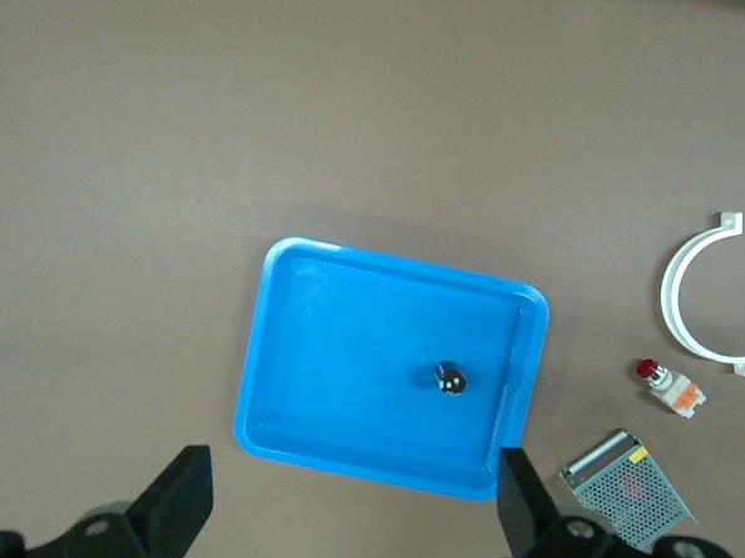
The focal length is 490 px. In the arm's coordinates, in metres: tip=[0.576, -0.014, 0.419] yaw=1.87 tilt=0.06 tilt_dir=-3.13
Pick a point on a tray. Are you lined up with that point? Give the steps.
Tray: at (356, 455)
Spot straight below the gripper: (372, 330)
Gap right in the picture ≈ -0.022 m
Gap up in the picture ≈ -0.152 m
Picture right, in the arm's axes = (cos(yaw), sin(yaw)) = (cos(1.87), sin(1.87)) = (-0.295, 0.956)
Picture up, in the arm's axes = (-sin(yaw), cos(yaw)) = (-0.956, -0.295)
Move = gap right * picture right + gap up * picture up = -0.022 * (-0.295, 0.956) + (-0.152) * (-0.956, -0.295) = (0.152, 0.024) m
Target = tip + move = (0.576, -0.014) + (0.152, 0.024) = (0.728, 0.010) m
Length of the move = sqrt(0.152^2 + 0.024^2) = 0.154 m
Lined up (within 0.02 m)? 0.154 >= 0.02, so no
